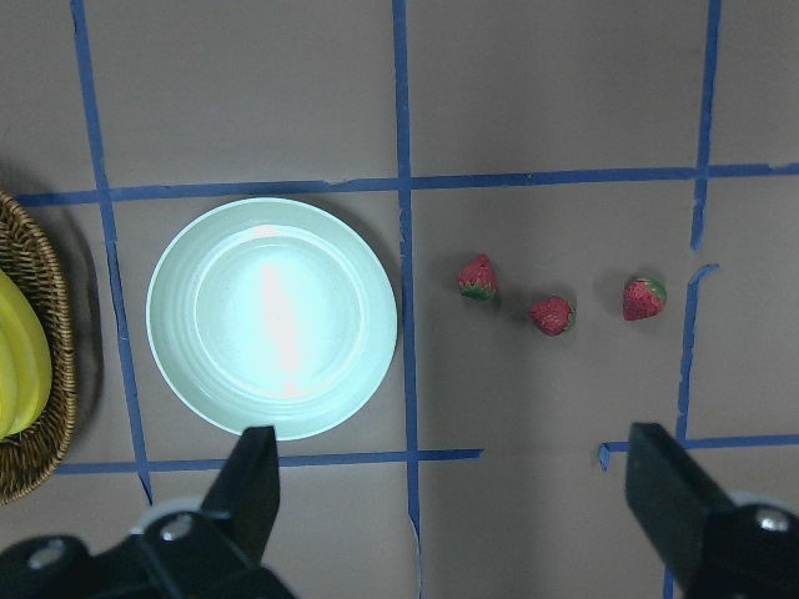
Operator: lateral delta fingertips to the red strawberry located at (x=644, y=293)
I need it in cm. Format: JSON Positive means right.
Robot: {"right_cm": 16.7}
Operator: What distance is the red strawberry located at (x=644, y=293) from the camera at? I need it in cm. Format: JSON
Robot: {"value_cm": 45.9}
